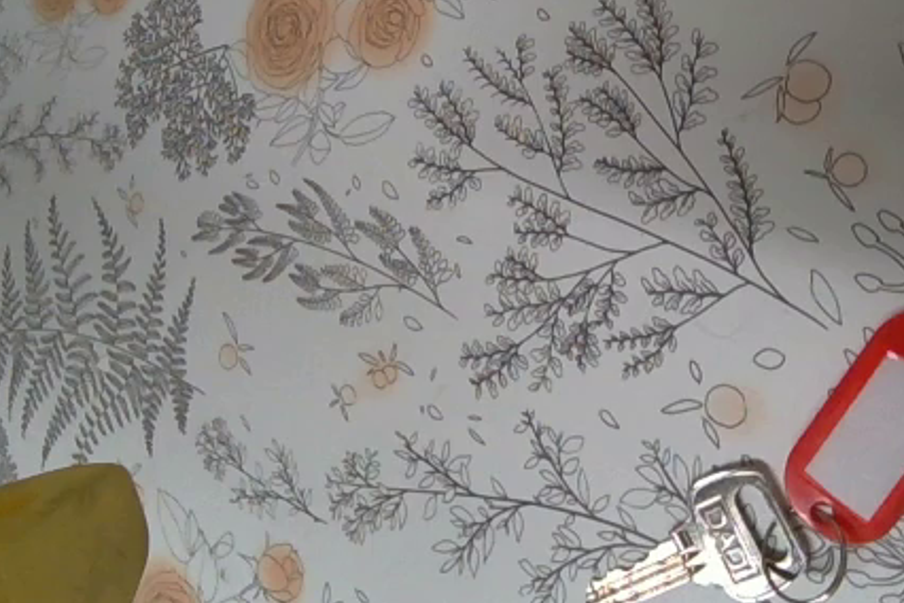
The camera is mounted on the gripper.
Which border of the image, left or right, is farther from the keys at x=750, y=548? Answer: left
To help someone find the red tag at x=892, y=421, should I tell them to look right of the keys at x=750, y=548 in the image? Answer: yes
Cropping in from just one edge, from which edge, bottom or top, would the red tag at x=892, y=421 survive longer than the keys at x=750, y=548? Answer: bottom
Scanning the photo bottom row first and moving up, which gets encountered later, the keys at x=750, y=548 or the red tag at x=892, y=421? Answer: the red tag
